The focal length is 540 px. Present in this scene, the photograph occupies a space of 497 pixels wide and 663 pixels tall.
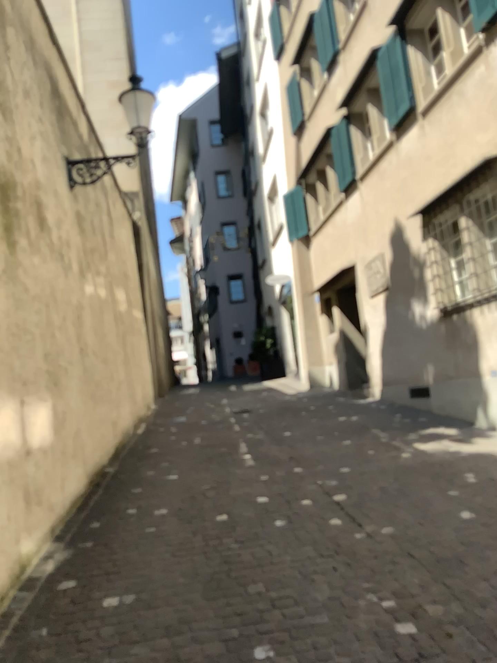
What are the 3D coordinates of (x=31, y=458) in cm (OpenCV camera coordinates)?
(-155, 91, 386)

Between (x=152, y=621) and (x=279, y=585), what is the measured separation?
0.74m

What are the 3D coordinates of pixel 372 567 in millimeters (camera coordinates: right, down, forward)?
(745, 1435, 3281)

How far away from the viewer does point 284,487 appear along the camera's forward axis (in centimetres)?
498

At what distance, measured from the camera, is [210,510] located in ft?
14.8

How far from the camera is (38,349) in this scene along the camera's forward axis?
14.4 ft

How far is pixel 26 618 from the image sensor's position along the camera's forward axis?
298 cm

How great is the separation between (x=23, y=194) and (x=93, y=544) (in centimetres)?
286

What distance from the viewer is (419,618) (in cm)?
269

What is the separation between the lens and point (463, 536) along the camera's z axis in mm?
3594

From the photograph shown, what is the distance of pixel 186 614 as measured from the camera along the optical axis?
292 centimetres

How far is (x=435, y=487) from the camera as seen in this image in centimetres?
460

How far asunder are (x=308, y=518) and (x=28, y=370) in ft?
7.95

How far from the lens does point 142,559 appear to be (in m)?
3.66

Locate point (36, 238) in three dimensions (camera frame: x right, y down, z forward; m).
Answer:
(-1.85, -0.79, 4.70)
